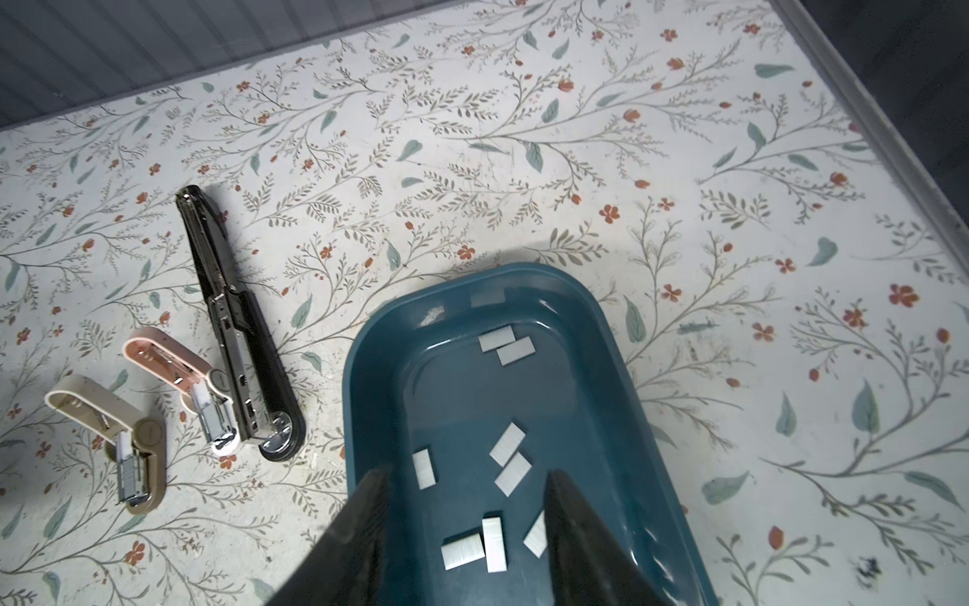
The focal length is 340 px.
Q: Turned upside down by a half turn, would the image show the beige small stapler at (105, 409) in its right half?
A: Yes
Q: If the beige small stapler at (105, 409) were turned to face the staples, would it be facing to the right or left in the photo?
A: Right
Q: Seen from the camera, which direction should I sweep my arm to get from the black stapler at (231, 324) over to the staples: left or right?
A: Right
